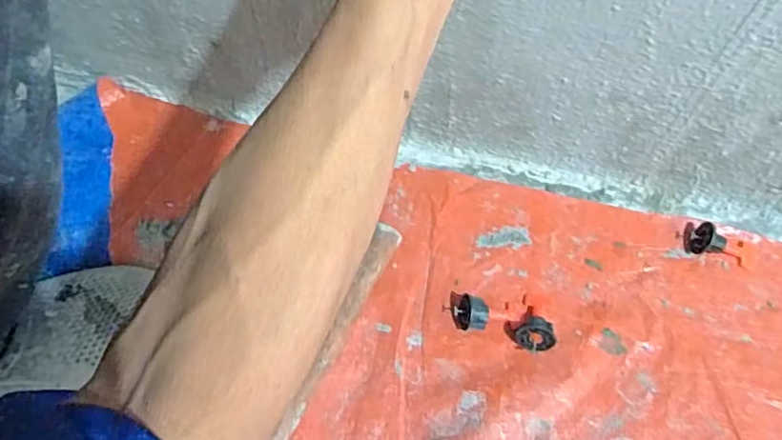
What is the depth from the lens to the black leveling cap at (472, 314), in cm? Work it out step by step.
Edge pixels: (450, 309), (489, 309)
Actual size parallel to the image plane ≈ 3.5 cm
Size in pixels = 489 - 450 = 39 px
Focal length ≈ 610 px
Distance = focal length * actual size / size in pixels = 610 * 3.5 / 39 = 54.7 cm
